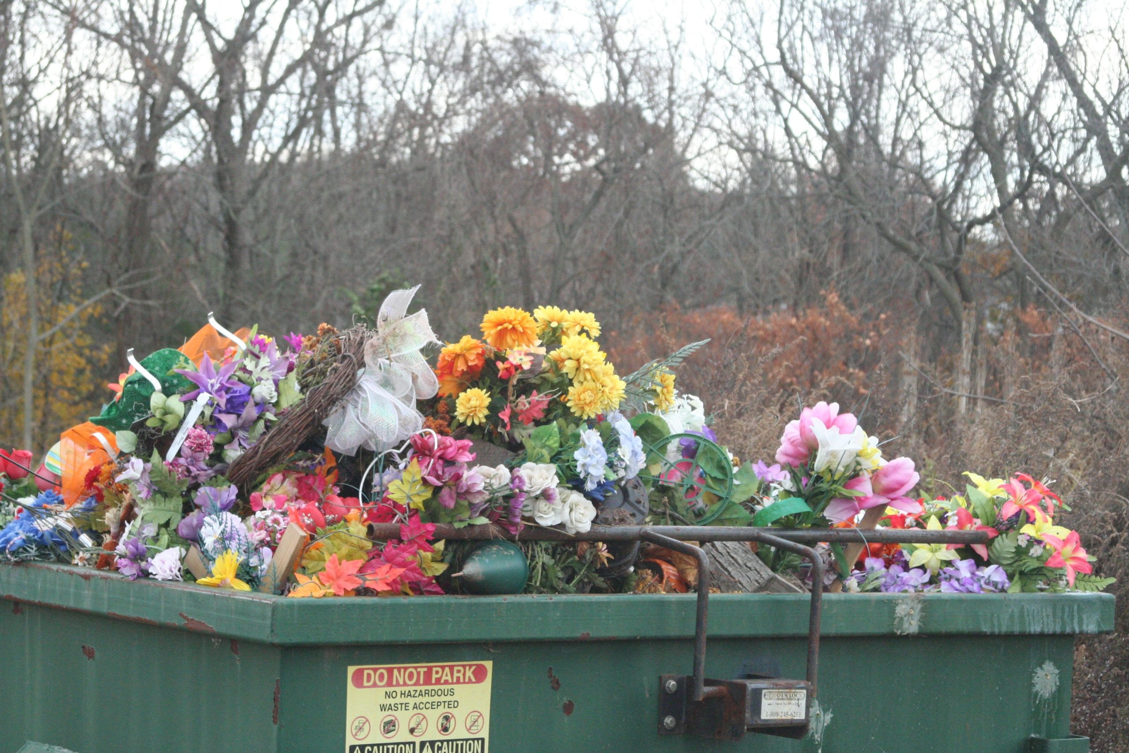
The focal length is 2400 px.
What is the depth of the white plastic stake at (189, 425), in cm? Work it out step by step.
Opposite edges: (206, 392), (165, 461)
Actual size ~ 18.0 cm
Apparent size = sqrt((206 - 165)**2 + (461 - 392)**2) = 80 px
Depth = focal length * actual size / apparent size = 2400 * 18.0 / 80 = 540.0 cm
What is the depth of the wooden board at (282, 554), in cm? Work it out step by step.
Opposite edges: (300, 527), (267, 593)
Actual size ~ 14.2 cm
Apparent size = sqrt((300 - 267)**2 + (593 - 527)**2) = 74 px
Depth = focal length * actual size / apparent size = 2400 * 14.2 / 74 = 460.5 cm
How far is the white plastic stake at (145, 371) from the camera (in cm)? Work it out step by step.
Opposite edges: (127, 349), (160, 391)
Actual size ~ 12.2 cm
Apparent size = sqrt((160 - 127)**2 + (391 - 349)**2) = 53 px
Depth = focal length * actual size / apparent size = 2400 * 12.2 / 53 = 552.5 cm
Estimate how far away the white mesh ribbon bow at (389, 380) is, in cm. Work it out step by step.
Opposite edges: (418, 286), (336, 451)
Actual size ~ 40.9 cm
Apparent size = sqrt((418 - 336)**2 + (451 - 286)**2) = 184 px
Depth = focal length * actual size / apparent size = 2400 * 40.9 / 184 = 533.5 cm
